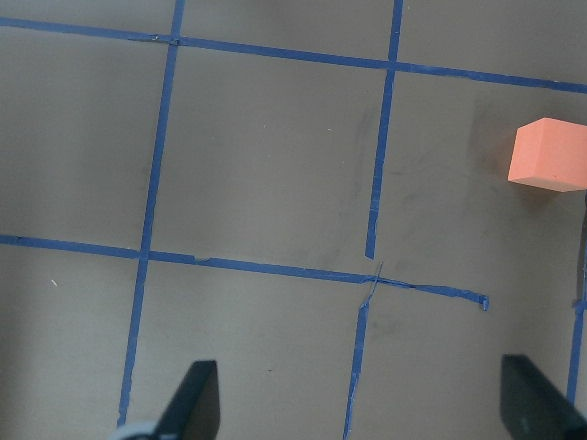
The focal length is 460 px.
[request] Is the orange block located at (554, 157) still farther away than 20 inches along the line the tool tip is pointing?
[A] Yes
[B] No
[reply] [B]
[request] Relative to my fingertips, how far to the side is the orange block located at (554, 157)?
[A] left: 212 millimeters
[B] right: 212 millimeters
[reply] [B]
